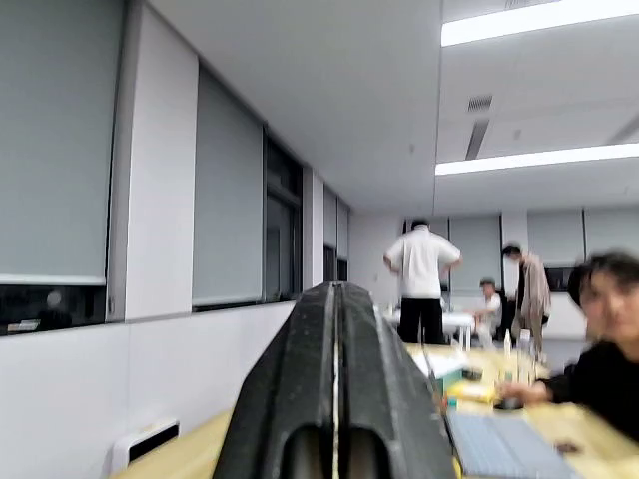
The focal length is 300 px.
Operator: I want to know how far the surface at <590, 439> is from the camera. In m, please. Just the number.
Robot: 0.736
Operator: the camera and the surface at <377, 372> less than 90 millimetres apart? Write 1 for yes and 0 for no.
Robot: 1
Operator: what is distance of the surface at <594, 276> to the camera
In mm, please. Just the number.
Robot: 801
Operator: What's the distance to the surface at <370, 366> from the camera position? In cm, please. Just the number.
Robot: 5.9
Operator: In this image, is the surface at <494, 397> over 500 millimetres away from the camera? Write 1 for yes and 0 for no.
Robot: 1
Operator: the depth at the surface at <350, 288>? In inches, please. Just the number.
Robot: 3.2
